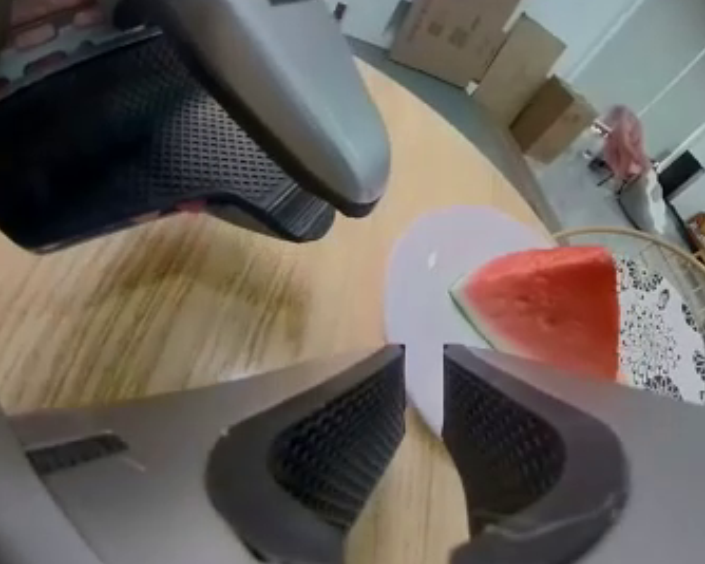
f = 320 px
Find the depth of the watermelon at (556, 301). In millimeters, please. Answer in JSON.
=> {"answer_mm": 119}
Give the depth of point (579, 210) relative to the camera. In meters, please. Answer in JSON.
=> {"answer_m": 2.342}
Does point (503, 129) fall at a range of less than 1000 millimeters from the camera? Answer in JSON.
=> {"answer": false}
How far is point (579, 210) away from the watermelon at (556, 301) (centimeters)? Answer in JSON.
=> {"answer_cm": 299.2}
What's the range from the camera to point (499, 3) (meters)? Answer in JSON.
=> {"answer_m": 1.358}
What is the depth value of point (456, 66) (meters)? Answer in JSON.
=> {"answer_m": 1.790}
